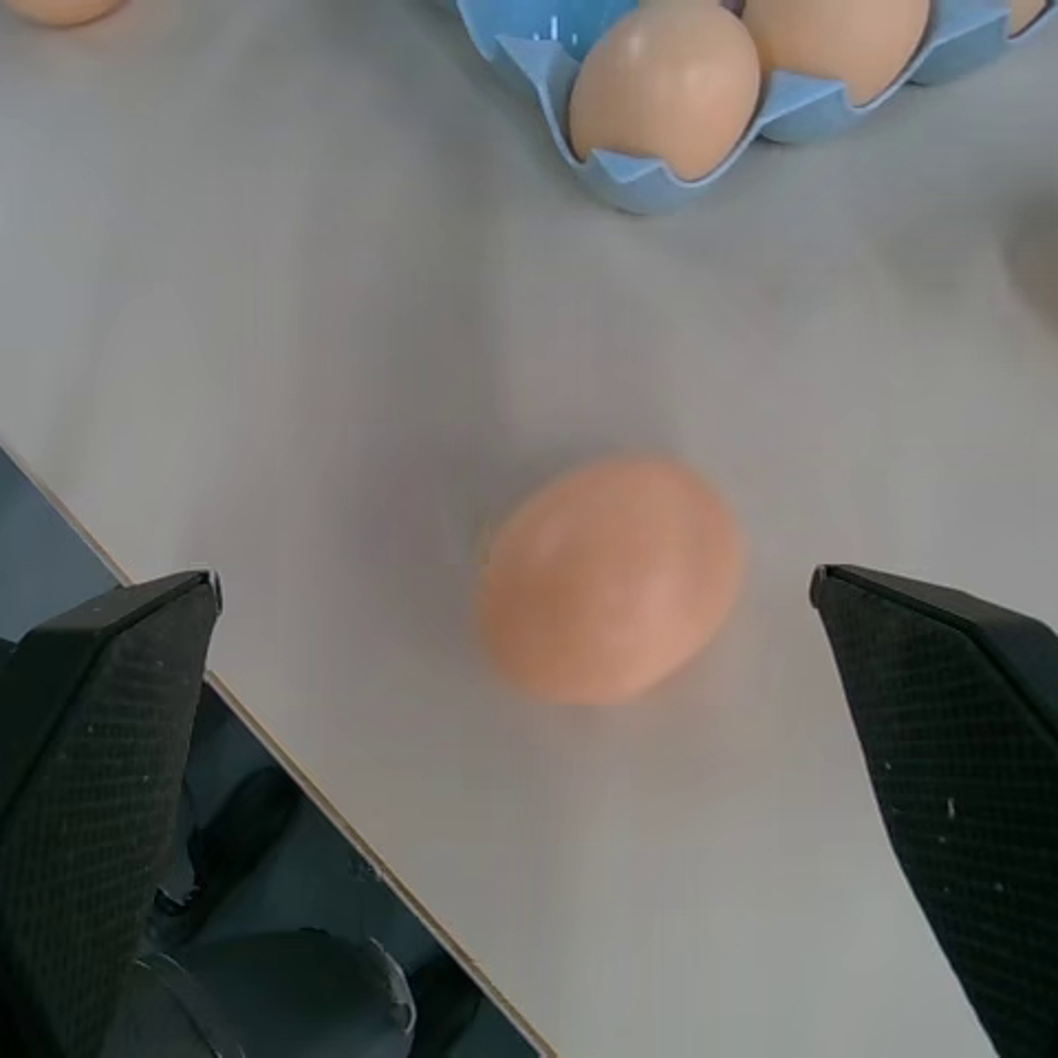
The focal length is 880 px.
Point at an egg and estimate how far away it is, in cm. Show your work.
Position in the image: (613, 574)
Opposite edges: (497, 663), (719, 497)
Size in the image = √((719 − 497)² + (663 − 497)²) = 277 px
Physical size ≈ 5.4 cm
Distance from the camera = focal length × physical size / size in the image = 880 × 5.4 / 277 = 17.2 cm
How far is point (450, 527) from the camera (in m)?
0.195
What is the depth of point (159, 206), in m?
0.262
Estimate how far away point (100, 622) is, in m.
0.078
